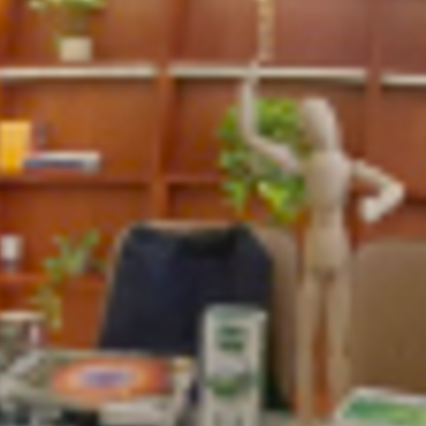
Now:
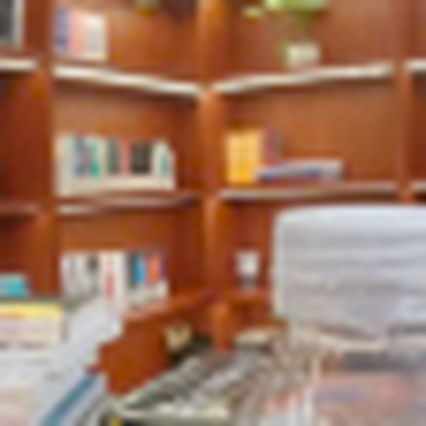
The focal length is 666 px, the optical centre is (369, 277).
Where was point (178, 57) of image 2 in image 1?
out of view
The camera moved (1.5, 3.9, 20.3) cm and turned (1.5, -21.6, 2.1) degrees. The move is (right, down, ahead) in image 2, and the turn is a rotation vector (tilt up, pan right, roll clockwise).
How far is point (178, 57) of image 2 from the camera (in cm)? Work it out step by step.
Match in image 1: out of view, so can't triangulate
Estimated depth ~ 267.1 cm
